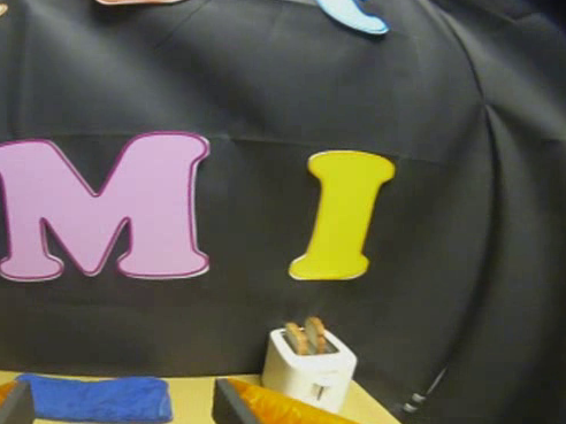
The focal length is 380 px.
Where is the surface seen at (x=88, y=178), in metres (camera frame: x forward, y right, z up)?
(0.577, -0.337, 0.074)

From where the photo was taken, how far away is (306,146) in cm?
72.4

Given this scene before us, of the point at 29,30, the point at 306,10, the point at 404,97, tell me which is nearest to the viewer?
the point at 29,30

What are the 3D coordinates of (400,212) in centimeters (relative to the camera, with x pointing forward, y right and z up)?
(81.8, 27.7, 0.7)

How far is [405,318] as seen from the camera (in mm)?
869

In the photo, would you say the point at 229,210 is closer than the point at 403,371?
Yes

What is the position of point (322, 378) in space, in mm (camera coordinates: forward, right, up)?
(560, 90, -301)

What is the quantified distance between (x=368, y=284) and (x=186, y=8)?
2.453 feet

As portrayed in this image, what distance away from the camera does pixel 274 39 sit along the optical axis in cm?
69.2

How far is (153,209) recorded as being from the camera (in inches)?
24.58

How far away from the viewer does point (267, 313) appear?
2.395 feet

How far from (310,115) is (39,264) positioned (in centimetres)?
62.3

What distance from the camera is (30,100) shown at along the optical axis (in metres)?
0.524

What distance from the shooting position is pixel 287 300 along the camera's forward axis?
741mm

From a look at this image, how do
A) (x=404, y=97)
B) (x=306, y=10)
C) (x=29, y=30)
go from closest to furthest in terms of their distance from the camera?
(x=29, y=30) < (x=306, y=10) < (x=404, y=97)

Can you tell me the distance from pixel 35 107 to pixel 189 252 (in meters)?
0.425

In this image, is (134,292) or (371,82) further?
(371,82)

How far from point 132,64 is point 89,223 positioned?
35.2 centimetres

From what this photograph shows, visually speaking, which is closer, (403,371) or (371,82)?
(371,82)

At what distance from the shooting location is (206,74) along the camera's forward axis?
646 millimetres

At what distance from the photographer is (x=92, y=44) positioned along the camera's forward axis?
0.562 metres

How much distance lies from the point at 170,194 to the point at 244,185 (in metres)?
0.139

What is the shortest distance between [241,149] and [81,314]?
0.473 meters
